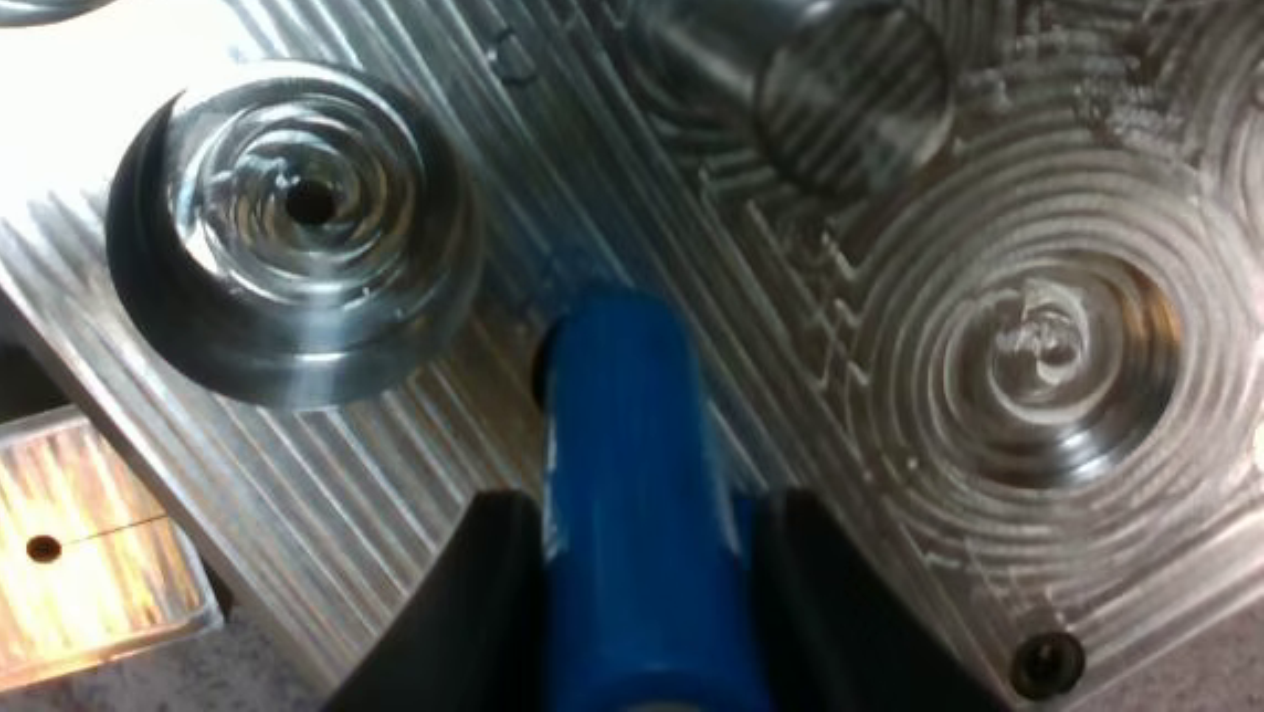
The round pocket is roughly 4.1 cm across.
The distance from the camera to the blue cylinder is 10.6 cm.
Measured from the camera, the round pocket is 15.6 cm away.
